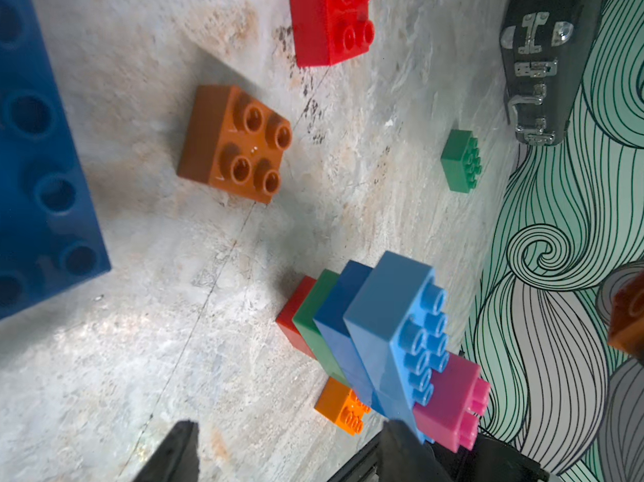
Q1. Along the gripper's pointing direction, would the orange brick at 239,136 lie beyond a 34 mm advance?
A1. yes

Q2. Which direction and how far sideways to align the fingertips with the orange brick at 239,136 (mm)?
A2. left by 17

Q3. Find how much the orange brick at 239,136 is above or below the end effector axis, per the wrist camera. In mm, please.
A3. up by 63

